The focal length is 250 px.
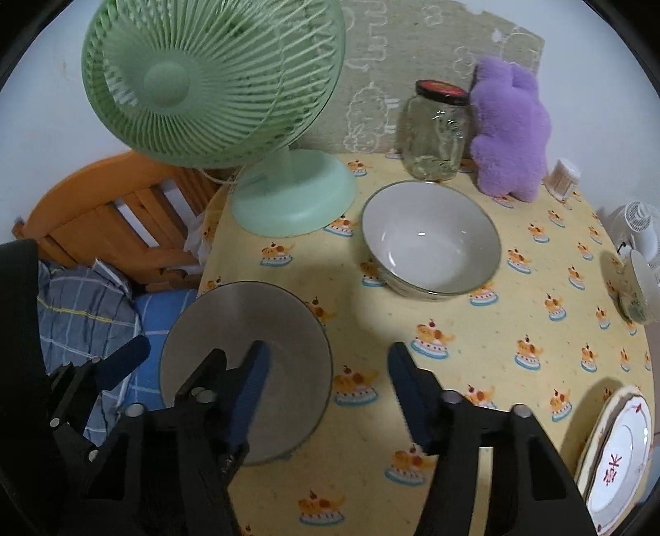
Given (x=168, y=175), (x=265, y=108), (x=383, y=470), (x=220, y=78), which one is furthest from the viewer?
(x=168, y=175)

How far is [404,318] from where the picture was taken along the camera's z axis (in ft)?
0.75

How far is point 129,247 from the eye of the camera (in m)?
0.53

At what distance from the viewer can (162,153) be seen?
0.16 meters

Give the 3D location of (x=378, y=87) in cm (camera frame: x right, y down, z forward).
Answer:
(7.2, -28.0, 28.1)

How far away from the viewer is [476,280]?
0.18 metres

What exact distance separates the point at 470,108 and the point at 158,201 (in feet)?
1.90

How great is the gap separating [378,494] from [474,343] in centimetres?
16.3

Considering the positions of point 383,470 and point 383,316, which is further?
point 383,316

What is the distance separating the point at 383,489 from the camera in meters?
0.15

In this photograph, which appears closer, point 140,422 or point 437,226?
point 140,422

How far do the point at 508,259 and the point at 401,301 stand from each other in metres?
0.16

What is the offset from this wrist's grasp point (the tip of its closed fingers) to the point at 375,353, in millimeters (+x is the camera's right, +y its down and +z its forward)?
(41, 26, 86)

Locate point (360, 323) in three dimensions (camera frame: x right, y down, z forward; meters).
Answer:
(0.030, 0.037, 0.231)

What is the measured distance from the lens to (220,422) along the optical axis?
69mm

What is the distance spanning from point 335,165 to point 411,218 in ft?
0.49

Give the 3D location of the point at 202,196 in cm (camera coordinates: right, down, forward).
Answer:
(-22.6, -15.6, 40.0)

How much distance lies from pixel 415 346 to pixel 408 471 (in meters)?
0.11

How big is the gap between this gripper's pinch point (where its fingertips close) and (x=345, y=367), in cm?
9.1

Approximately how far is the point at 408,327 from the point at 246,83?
0.23 metres

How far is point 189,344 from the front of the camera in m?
0.16

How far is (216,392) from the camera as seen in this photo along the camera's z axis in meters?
0.08

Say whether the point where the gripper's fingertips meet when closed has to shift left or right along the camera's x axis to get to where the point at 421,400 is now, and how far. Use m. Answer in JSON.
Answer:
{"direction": "right", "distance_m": 0.030}

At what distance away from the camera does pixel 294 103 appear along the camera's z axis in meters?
0.14

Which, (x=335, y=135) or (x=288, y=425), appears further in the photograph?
(x=335, y=135)

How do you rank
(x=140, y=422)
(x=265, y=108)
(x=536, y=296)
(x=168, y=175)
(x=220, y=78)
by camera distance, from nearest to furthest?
(x=140, y=422) < (x=220, y=78) < (x=265, y=108) < (x=536, y=296) < (x=168, y=175)

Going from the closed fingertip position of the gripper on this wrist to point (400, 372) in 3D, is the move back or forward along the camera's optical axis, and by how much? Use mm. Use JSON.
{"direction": "back", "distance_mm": 34}
